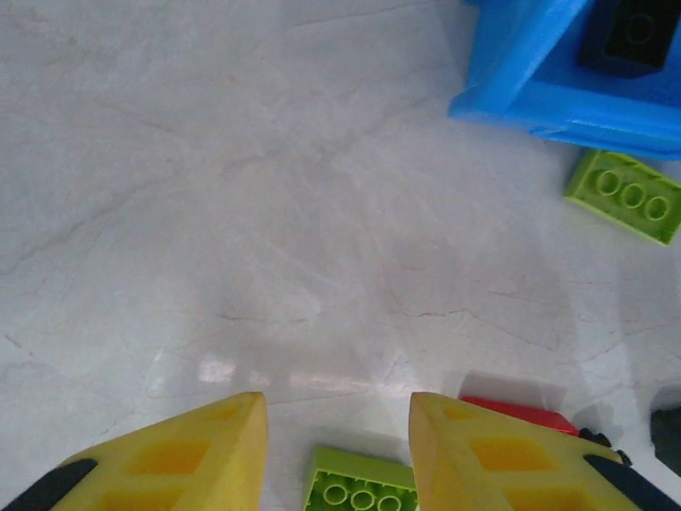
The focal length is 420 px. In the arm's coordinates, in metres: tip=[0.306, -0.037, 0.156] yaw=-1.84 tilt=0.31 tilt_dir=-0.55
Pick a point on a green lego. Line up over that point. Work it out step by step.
Green lego: pixel (611, 183)
Going straight down, the gripper lands at: (313, 282)
Offset right in the image: about 0.158 m
Offset up in the image: about 0.052 m
Image right, in the arm's axes = (cos(yaw), sin(yaw)) = (cos(-1.84), sin(-1.84)) = (-0.266, -0.964)
Image up, in the arm's axes = (-sin(yaw), cos(yaw)) = (0.964, -0.266)
Move = offset right * image right + offset up * image up = 0.158 * (-0.266, -0.964) + 0.052 * (0.964, -0.266) = (0.008, -0.166) m
Goal = tip + move = (0.306, -0.037) + (0.008, -0.166) = (0.314, -0.203) m
Length of the move = sqrt(0.008^2 + (-0.166)^2) = 0.166 m
Already lined up (within 0.02 m)? 0.166 >= 0.02, so no
